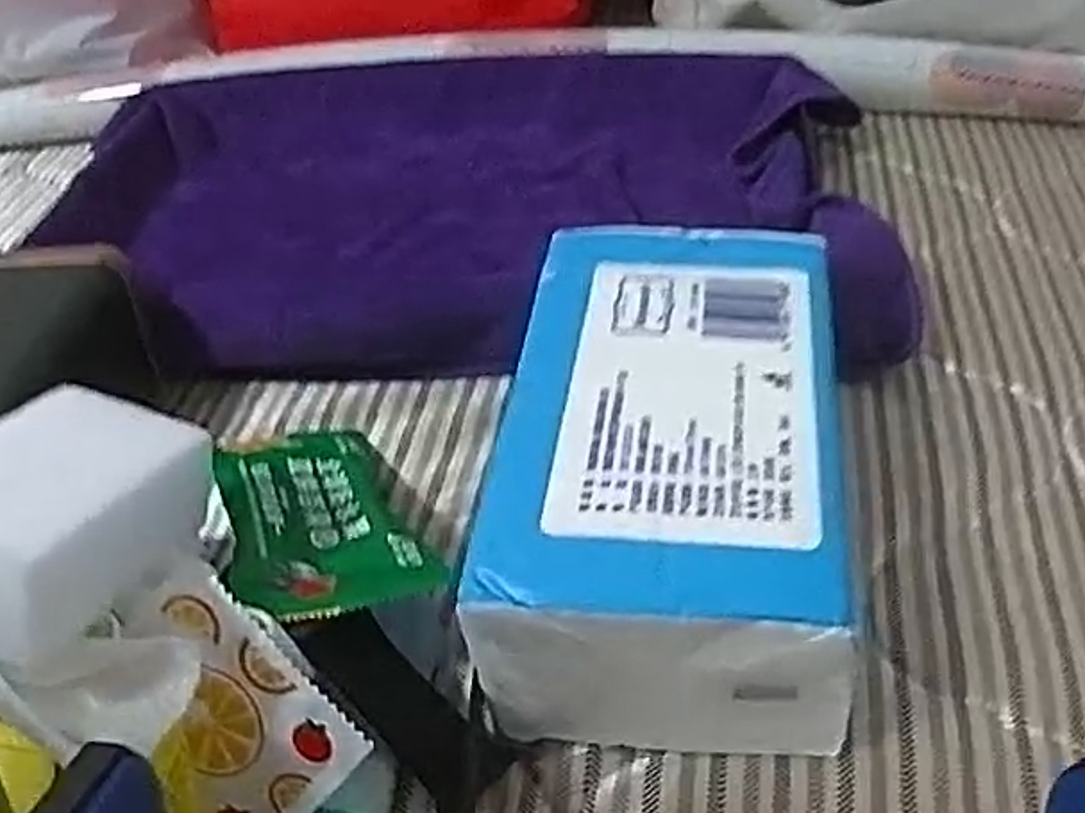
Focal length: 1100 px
Shifting my gaze from the blue tissue pack to the fruit-print pouch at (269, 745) in this shot, do my eyes move left or right?
A. right
B. left

B

Which has fewer pixel columns between it and the image's right edge: the fruit-print pouch or the blue tissue pack?
A. the fruit-print pouch
B. the blue tissue pack

B

